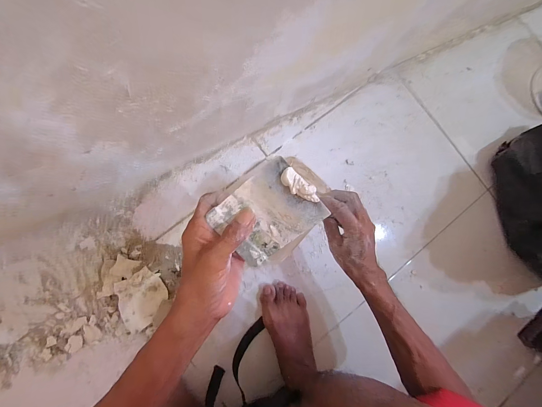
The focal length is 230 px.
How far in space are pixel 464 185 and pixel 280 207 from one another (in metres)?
0.592

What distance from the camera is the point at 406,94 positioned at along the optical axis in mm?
592

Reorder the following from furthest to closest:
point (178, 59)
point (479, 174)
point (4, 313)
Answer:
point (479, 174) → point (4, 313) → point (178, 59)

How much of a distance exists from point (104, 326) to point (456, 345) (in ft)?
2.542

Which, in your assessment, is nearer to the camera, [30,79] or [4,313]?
[30,79]

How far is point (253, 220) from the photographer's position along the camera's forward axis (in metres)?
0.235

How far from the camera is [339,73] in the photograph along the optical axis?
19.16 inches

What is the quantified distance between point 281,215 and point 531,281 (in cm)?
71.8

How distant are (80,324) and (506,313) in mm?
954

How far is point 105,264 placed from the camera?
0.482 metres

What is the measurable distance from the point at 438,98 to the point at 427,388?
0.642 meters

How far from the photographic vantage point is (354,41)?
38.6 cm

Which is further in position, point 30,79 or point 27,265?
point 27,265

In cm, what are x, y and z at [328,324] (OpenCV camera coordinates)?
(12.9, 27.1, 52.5)

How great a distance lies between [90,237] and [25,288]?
156 millimetres

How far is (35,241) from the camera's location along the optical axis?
48.3cm

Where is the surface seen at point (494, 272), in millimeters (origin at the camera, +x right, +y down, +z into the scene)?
(532, 164, 559)

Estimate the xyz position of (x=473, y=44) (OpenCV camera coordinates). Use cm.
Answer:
(53.9, -42.3, 62.4)

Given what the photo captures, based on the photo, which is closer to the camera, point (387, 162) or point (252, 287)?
point (252, 287)

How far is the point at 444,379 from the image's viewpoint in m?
0.306

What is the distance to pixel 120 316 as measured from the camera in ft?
1.584

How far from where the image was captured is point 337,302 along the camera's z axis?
20.89 inches

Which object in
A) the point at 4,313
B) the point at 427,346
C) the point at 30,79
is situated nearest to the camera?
the point at 30,79
